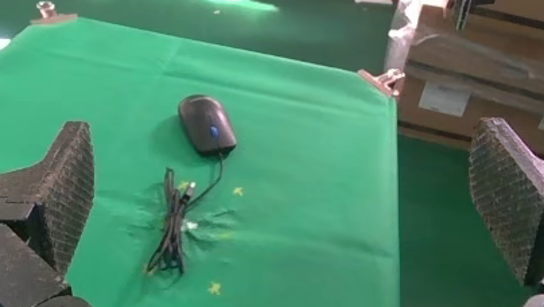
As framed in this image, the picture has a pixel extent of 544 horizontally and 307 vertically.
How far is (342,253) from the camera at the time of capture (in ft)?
2.183

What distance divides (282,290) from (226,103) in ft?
1.135

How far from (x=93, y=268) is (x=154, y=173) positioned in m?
0.164

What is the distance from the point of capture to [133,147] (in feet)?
2.504

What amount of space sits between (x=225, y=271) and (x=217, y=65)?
43.0 cm

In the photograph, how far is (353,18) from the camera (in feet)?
10.547

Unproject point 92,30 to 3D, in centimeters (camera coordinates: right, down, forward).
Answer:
(-31.7, -21.7, 100.6)

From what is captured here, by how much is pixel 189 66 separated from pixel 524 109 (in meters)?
1.617

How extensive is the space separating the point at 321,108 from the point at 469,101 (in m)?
1.479

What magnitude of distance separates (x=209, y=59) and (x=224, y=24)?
2081 millimetres

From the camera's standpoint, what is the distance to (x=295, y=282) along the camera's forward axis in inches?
24.54

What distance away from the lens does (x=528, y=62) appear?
2.052 meters

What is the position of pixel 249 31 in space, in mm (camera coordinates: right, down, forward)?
(-116, -625, 2957)

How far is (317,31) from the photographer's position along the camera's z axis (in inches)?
119.84

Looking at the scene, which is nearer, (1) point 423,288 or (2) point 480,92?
(1) point 423,288

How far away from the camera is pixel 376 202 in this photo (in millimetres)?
743

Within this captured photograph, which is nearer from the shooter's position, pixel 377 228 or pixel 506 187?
pixel 506 187

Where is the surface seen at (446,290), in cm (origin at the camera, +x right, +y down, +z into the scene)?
(50.1, 39.1, 174.7)

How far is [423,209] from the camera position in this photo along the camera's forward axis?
200.8 cm

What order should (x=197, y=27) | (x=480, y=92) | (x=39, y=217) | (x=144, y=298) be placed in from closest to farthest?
(x=39, y=217), (x=144, y=298), (x=480, y=92), (x=197, y=27)

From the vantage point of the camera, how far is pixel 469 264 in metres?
1.830

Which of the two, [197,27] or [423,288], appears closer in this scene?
[423,288]

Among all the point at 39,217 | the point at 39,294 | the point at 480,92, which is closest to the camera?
the point at 39,294
